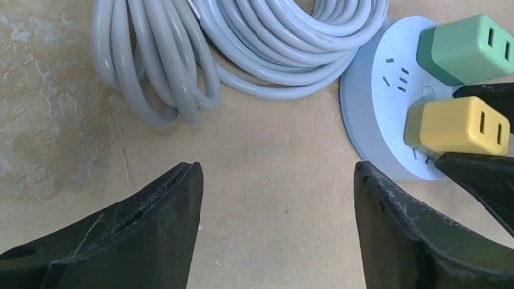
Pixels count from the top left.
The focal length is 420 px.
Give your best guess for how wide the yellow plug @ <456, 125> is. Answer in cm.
3.0 cm or so.
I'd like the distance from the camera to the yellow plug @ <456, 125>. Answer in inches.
Close to 8.9 in.
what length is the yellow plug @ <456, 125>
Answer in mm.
Around 58 mm, longest side.
